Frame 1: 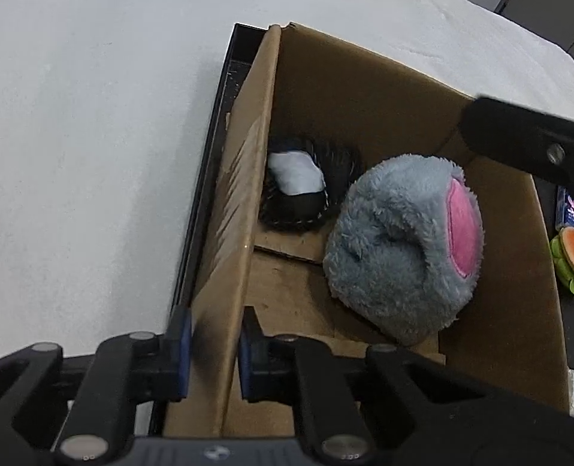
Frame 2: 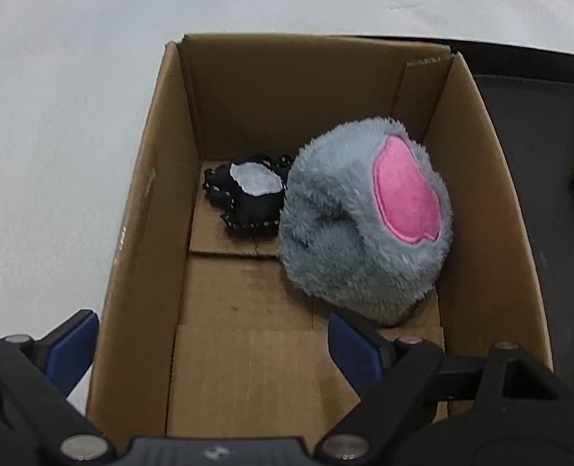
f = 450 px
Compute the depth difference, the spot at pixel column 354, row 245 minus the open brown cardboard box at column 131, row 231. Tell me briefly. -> 0.034m more distance.
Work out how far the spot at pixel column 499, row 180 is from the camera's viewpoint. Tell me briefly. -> The depth is 0.162m.
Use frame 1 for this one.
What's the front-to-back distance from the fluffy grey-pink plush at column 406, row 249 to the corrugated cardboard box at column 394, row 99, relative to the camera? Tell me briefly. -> That's about 0.029m.
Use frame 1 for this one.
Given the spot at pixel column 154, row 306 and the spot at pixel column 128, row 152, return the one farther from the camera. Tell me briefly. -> The spot at pixel column 128, row 152 is further.
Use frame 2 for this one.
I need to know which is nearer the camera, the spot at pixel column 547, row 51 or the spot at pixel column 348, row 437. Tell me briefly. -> Looks like the spot at pixel column 348, row 437.
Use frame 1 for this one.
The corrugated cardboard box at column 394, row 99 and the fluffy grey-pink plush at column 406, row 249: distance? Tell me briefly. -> Around 0.079m.
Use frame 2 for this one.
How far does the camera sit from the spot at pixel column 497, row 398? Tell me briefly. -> The spot at pixel column 497, row 398 sits about 0.076m away.
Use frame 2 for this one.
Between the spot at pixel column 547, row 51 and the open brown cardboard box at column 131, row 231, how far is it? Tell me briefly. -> About 0.333m, straight-line.
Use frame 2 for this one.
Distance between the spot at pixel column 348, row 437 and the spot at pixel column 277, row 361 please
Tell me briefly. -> They're about 0.136m apart.
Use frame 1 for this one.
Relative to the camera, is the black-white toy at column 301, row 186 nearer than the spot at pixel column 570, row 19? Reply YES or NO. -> YES
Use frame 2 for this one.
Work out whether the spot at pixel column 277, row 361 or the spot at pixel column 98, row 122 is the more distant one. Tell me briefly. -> I'd go with the spot at pixel column 98, row 122.
